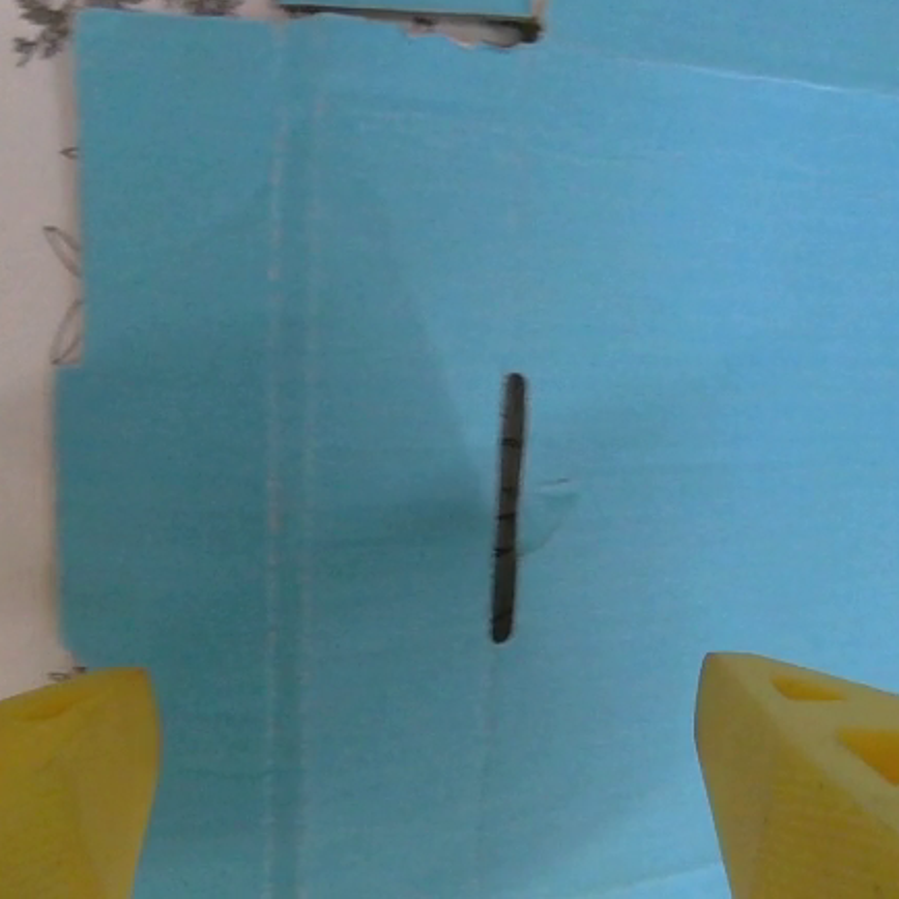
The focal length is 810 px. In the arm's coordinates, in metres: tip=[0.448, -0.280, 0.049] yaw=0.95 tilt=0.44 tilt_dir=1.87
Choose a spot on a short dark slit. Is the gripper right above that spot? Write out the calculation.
Short dark slit: pixel (504, 506)
Going straight down, the gripper lands at: (368, 613)
Offset right in the image ~ 0.021 m
Offset up in the image ~ 0.015 m
Image right, in the arm's axes = (cos(yaw), sin(yaw)) = (cos(0.95), sin(0.95)) = (0.582, 0.813)
Image up, in the arm's axes = (-sin(yaw), cos(yaw)) = (-0.813, 0.582)
Move = offset right * image right + offset up * image up = 0.021 * (0.582, 0.813) + 0.015 * (-0.813, 0.582) = (0.000, 0.026) m
Goal = tip + move = (0.448, -0.280) + (0.000, 0.026) = (0.448, -0.254) m
Distance to move = sqrt(0.000**2 + 0.026**2) = 0.026 m
Lined up (within 0.02 m)? 0.026 >= 0.02, so no
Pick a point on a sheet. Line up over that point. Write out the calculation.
Sheet: pixel (670, 320)
Going straight down, the gripper lands at: (368, 613)
Offset right in the image ~ 0.049 m
Offset up in the image ~ 0.044 m
Image right, in the arm's axes = (cos(yaw), sin(yaw)) = (cos(0.95), sin(0.95)) = (0.582, 0.813)
Image up, in the arm's axes = (-sin(yaw), cos(yaw)) = (-0.813, 0.582)
Move = offset right * image right + offset up * image up = 0.049 * (0.582, 0.813) + 0.044 * (-0.813, 0.582) = (-0.007, 0.065) m
Goal = tip + move = (0.448, -0.280) + (-0.007, 0.065) = (0.441, -0.215) m
Distance to move = sqrt((-0.007)**2 + 0.065**2) = 0.065 m
Already lined up (within 0.02 m)? 0.065 >= 0.02, so no
